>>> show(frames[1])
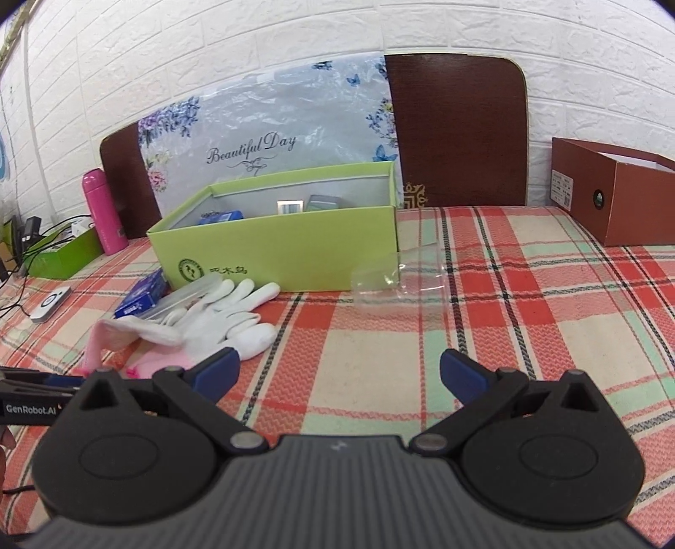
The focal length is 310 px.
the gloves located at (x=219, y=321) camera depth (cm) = 28
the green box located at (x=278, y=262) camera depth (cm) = 30
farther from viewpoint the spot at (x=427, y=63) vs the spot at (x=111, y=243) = spot at (x=111, y=243)
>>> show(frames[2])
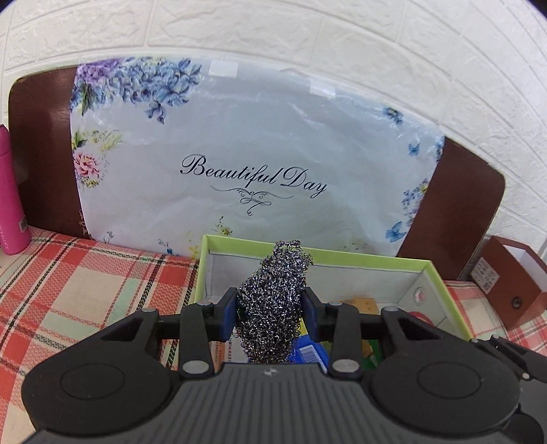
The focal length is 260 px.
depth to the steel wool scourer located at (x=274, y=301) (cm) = 13
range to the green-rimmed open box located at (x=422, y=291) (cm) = 28
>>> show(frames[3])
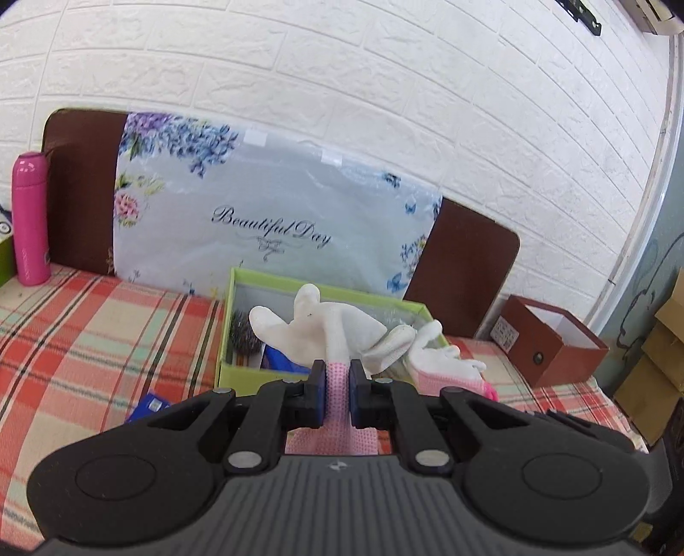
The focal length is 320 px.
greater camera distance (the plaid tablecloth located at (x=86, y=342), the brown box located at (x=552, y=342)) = brown box
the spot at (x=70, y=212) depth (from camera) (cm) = 35
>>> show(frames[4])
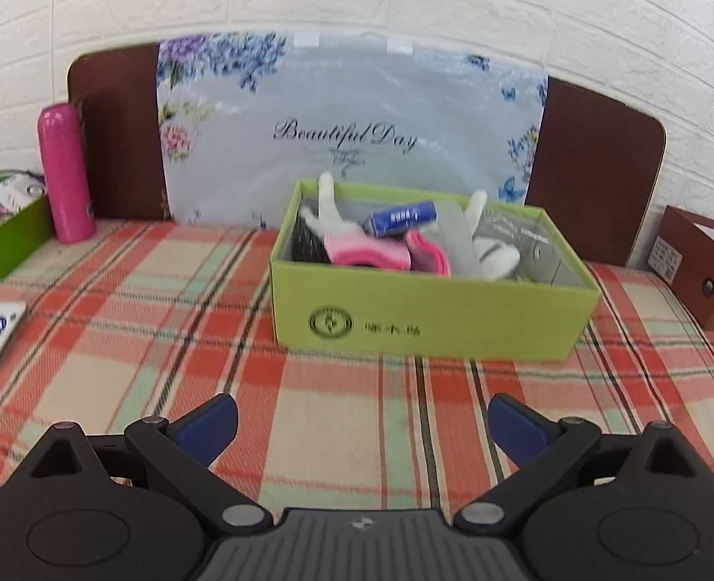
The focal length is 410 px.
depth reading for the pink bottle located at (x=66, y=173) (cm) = 42
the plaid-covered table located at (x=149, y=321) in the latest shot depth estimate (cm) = 35
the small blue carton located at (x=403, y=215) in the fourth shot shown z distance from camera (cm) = 33
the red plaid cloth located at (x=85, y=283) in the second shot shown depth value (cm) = 25
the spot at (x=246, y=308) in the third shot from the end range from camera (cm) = 13
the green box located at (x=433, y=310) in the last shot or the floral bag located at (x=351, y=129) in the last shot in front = green box
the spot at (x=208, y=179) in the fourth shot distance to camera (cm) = 49
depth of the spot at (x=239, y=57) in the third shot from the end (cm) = 23
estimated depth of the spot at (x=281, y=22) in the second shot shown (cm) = 21
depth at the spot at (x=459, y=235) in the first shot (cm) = 37
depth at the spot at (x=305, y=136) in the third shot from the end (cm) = 26
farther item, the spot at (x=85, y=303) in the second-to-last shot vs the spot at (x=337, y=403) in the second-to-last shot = spot at (x=85, y=303) in the second-to-last shot
